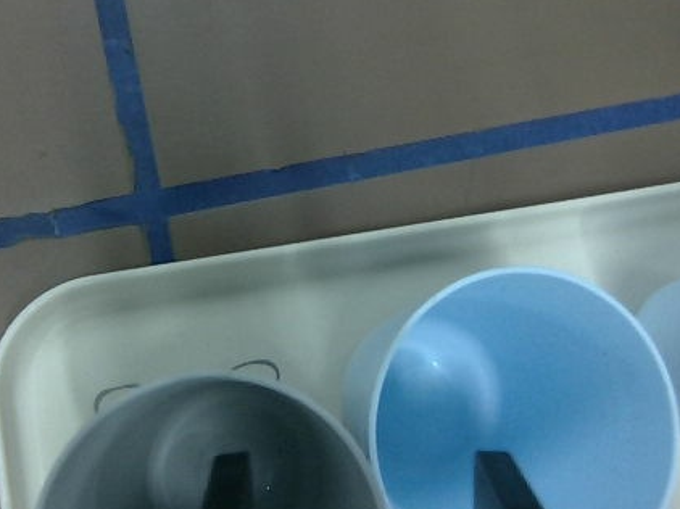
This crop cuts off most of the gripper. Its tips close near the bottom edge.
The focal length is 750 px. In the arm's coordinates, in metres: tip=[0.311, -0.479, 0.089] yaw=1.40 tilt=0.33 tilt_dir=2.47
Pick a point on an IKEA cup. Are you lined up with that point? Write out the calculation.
IKEA cup: at (522, 361)
Where the gripper would land: (333, 472)
Error right in the image ≈ 0.063 m
Error up in the image ≈ 0.026 m
Image right, in the arm's axes = (cos(yaw), sin(yaw)) = (cos(1.40), sin(1.40)) = (0.170, 0.985)
Image up, in the arm's axes = (-sin(yaw), cos(yaw)) = (-0.985, 0.170)
Move = error right · image right + error up · image up = 0.063 · (0.170, 0.985) + 0.026 · (-0.985, 0.170) = (-0.015, 0.066) m
New position = tip + move = (0.311, -0.479) + (-0.015, 0.066) = (0.296, -0.413) m
Length of the move = √((-0.015)² + 0.066²) = 0.068 m
Lined up (within 0.02 m)? 0.068 ≥ 0.02, so no
